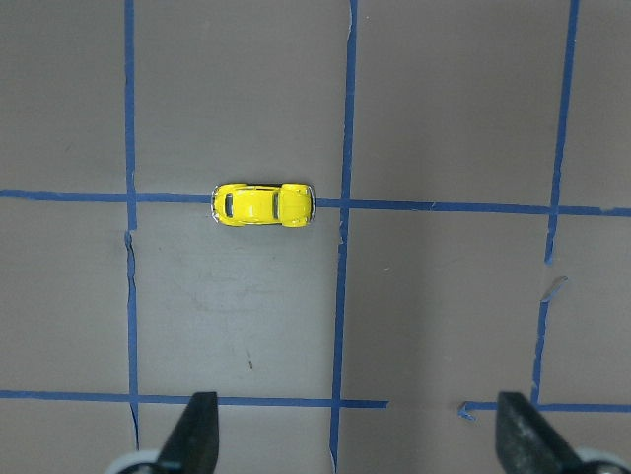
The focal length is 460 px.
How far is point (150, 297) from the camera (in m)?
0.530
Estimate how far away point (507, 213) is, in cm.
52.7
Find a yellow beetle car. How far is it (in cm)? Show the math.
Position in the image: (240, 204)
Edges: (211, 205), (315, 205)
Size in pixels = 315 - 211 = 104 px
Physical size ≈ 11.3 cm
Distance = focal length * physical size / size in pixels = 460 * 11.3 / 104 = 50.0 cm
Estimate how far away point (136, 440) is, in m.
0.551
